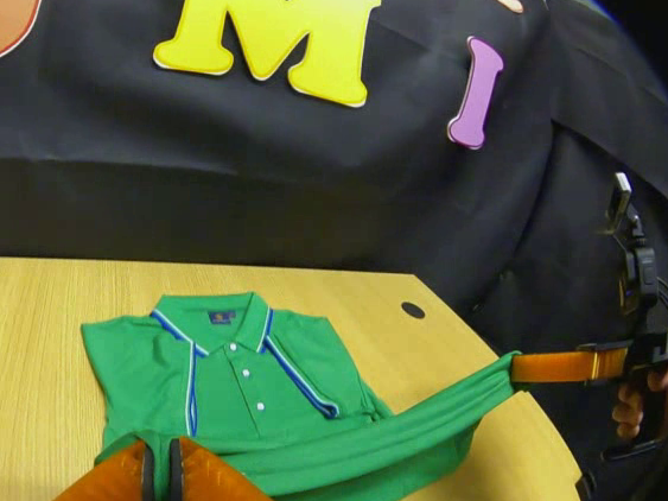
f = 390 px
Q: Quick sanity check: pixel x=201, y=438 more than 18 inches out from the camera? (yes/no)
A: No
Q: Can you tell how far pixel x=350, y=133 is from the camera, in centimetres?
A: Its depth is about 61 centimetres.
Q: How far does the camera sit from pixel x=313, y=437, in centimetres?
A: 34 centimetres.
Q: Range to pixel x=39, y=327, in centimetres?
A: Approximately 32 centimetres.
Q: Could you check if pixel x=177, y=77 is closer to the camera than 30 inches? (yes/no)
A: Yes
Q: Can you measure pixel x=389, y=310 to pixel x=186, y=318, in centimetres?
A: Somewhere around 37 centimetres.
